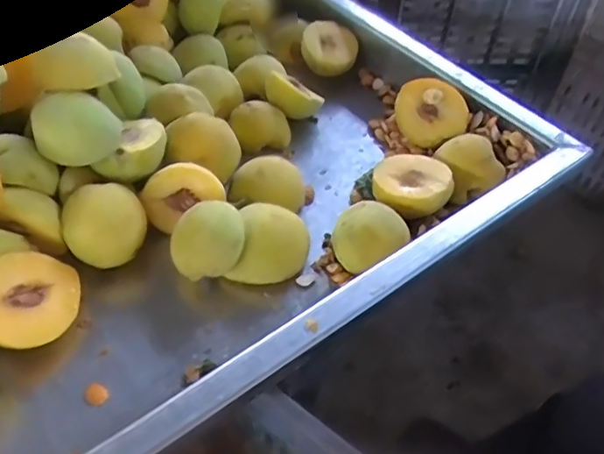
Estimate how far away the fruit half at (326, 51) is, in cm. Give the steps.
Edge pixels: (300, 48), (358, 48)
Physical span ~ 6.0 cm
Span in the image = 358 - 300 = 58 px
Focal length ~ 580 px
Distance = focal length * physical span / span in the image = 580 * 6.0 / 58 = 60.0 cm
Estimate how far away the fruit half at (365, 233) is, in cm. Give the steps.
Edge pixels: (335, 255), (399, 214)
Physical span ~ 5.7 cm
Span in the image = sqrt((399 - 335)**2 + (255 - 214)**2) = 76 px
Distance = focal length * physical span / span in the image = 580 * 5.7 / 76 = 43.5 cm
